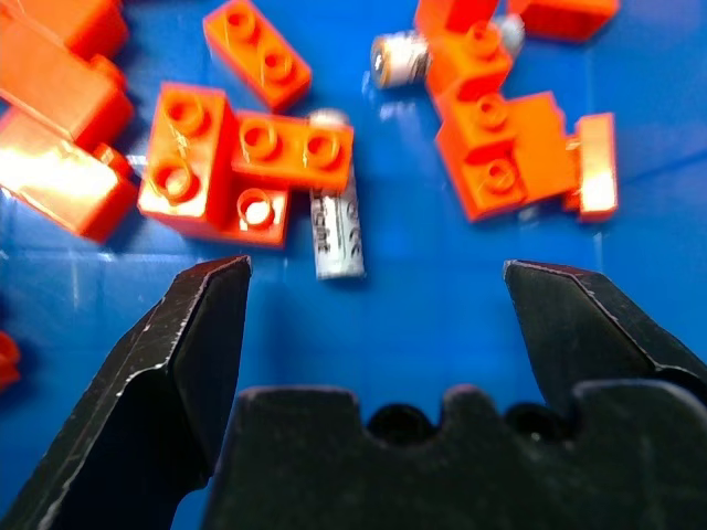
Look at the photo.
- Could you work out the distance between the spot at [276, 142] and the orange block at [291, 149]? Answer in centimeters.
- 0.4 centimeters.
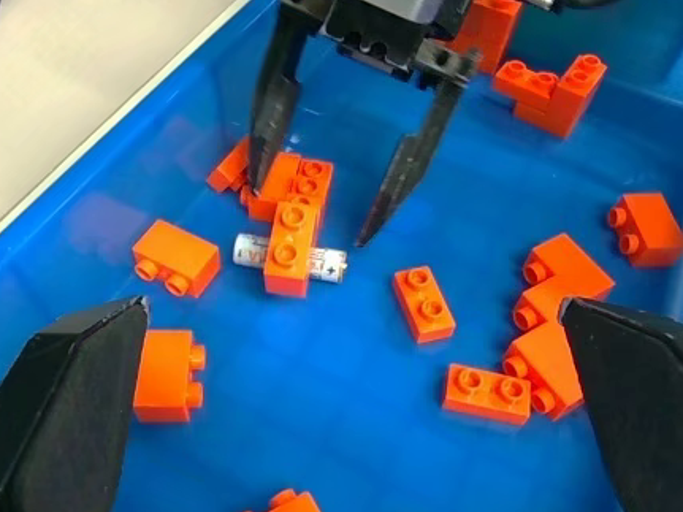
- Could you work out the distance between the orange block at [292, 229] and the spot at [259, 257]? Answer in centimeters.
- 1.9 centimeters.
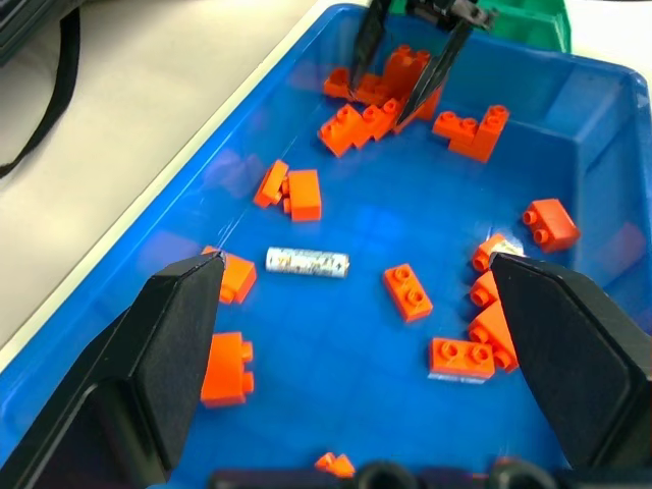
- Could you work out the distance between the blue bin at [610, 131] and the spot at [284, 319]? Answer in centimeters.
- 24.6 centimeters.
